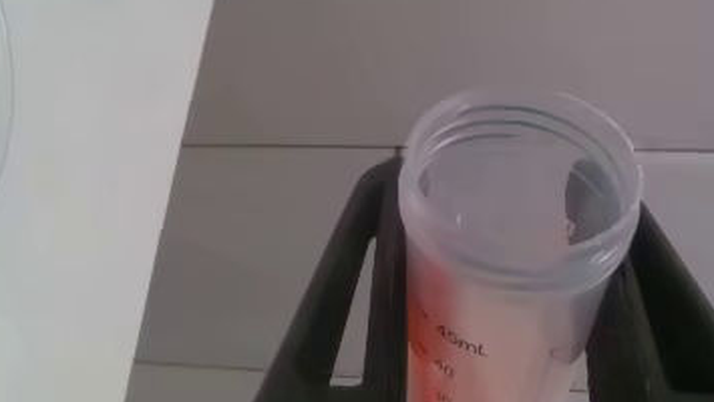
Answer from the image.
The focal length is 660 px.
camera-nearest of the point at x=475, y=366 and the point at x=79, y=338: point at x=475, y=366
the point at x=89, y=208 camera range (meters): 0.308
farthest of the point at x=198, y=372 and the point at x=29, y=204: point at x=198, y=372
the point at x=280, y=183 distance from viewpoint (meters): 1.176
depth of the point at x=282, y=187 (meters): 1.172
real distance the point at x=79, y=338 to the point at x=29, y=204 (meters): 0.066
